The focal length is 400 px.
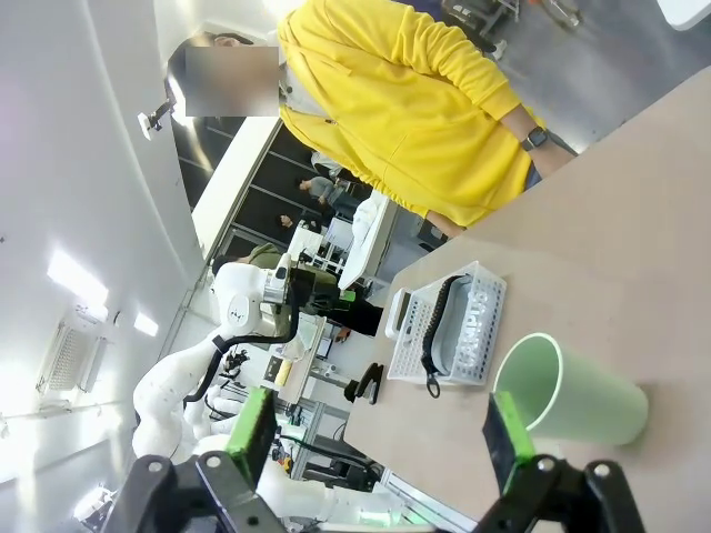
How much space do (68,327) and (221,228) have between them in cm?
336.2

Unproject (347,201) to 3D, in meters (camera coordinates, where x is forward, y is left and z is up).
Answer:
(5.455, 0.128, 1.008)

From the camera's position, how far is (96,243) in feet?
8.029

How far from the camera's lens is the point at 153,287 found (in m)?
3.927

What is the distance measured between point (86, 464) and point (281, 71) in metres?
4.207

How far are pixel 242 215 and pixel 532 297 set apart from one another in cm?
564.1

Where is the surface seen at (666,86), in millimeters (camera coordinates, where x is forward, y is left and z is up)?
(1311, -1430, 874)

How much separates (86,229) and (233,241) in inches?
137.19

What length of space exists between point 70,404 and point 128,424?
1.871m

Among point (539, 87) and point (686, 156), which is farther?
point (539, 87)

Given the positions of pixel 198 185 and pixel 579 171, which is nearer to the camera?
pixel 579 171

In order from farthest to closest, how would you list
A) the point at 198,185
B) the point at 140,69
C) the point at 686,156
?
the point at 198,185 → the point at 140,69 → the point at 686,156

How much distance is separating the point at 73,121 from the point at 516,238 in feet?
7.212

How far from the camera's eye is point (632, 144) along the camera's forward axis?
467 mm

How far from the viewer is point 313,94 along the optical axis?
803 millimetres

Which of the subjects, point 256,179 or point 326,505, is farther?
point 256,179

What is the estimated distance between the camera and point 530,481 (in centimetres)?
8.8

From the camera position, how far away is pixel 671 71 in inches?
50.47

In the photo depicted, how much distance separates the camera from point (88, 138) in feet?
6.183

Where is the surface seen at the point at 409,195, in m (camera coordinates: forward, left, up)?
(0.943, -0.126, 0.189)

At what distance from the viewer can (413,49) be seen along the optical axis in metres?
0.701

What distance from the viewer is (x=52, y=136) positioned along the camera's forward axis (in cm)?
156.2

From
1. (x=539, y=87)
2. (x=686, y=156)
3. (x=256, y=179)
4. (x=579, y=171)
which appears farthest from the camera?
(x=256, y=179)
